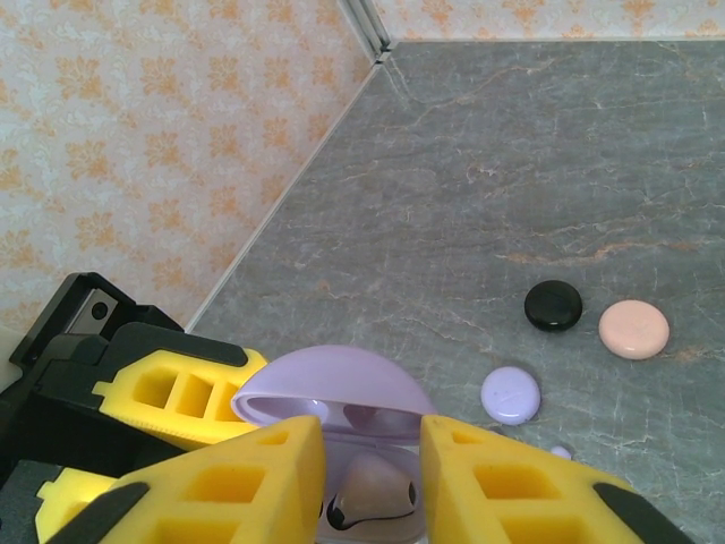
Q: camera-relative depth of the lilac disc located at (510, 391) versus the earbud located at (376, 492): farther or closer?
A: farther
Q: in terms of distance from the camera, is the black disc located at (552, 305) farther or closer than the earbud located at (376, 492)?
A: farther
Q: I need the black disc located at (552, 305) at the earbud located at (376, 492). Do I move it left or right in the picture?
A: left
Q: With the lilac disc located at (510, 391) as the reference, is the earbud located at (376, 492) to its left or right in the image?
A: left
